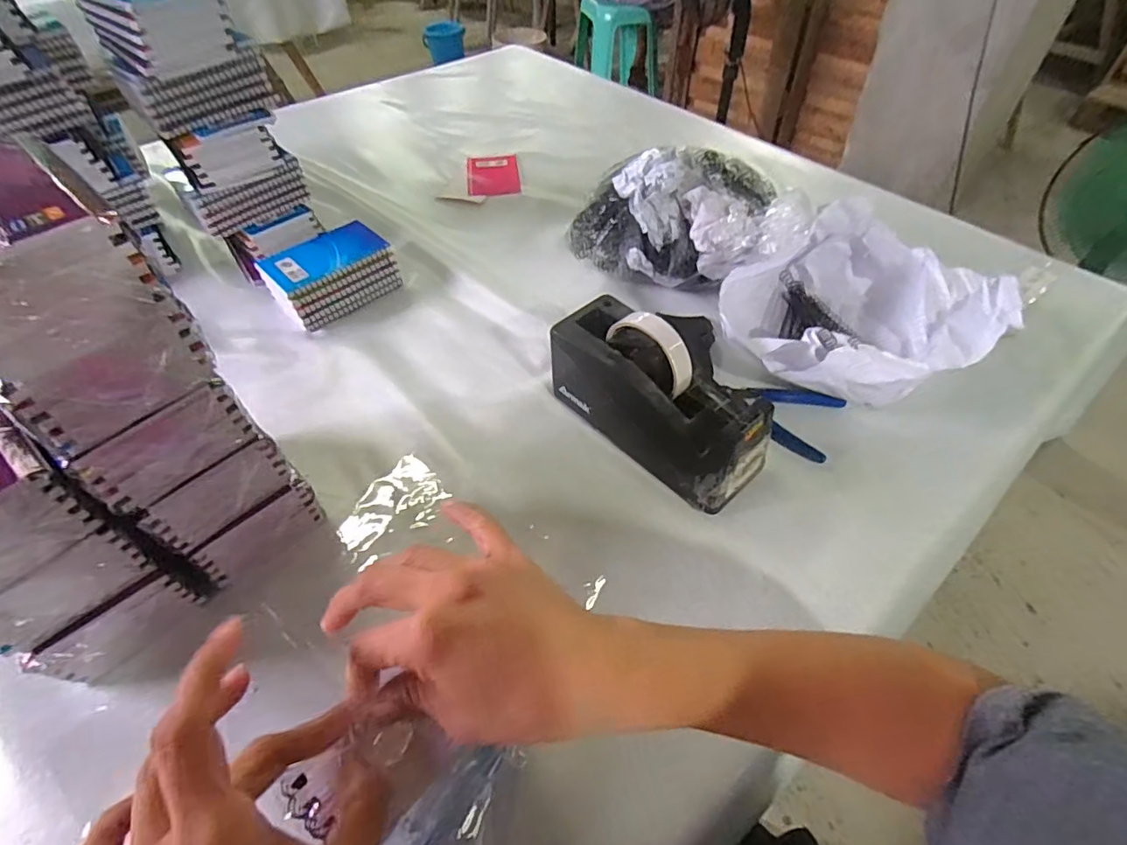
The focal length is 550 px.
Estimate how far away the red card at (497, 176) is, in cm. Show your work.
Endpoints: (466, 175), (520, 175)
Actual size ≈ 8.3 cm
Size in pixels = 520 − 466 = 54 px
Depth = focal length × actual size ÷ size in pixels = 550 × 8.3 ÷ 54 = 84.5 cm
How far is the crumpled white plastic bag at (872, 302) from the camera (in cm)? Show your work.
Endpoints: (720, 291), (1022, 325)
Actual size ≈ 30.9 cm
Size in pixels = √((1022 − 720)² + (325 − 291)²) = 304 px
Depth = focal length × actual size ÷ size in pixels = 550 × 30.9 ÷ 304 = 55.9 cm
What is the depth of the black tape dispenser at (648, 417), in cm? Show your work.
Endpoints: (573, 311), (764, 465)
Actual size ≈ 21.5 cm
Size in pixels = √((764 − 573)² + (465 − 311)²) = 245 px
Depth = focal length × actual size ÷ size in pixels = 550 × 21.5 ÷ 245 = 48.3 cm
